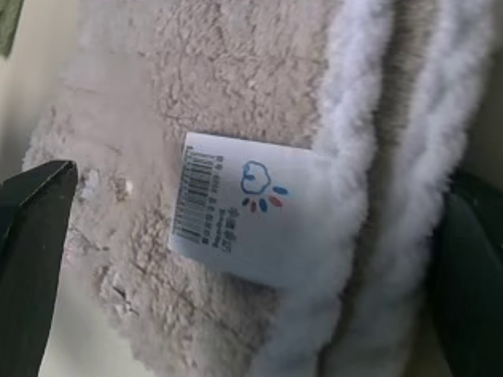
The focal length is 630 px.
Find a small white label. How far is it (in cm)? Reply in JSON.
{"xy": [250, 212], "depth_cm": 12.0}
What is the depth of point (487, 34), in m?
0.101
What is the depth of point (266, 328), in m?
0.114
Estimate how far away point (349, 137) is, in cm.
10.6
